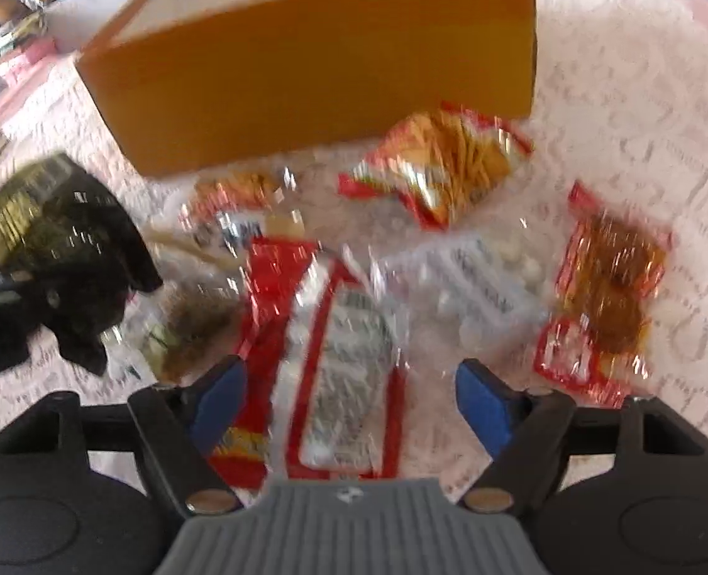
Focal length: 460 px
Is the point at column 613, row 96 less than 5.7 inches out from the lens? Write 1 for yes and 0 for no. 0
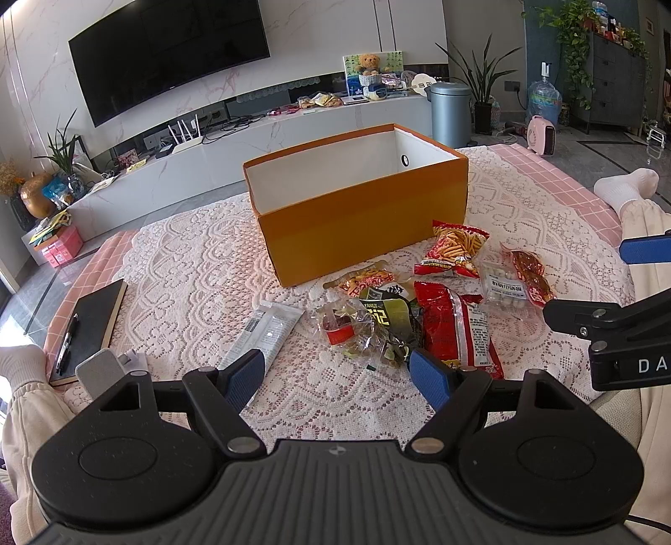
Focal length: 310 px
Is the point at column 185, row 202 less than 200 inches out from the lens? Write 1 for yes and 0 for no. 1
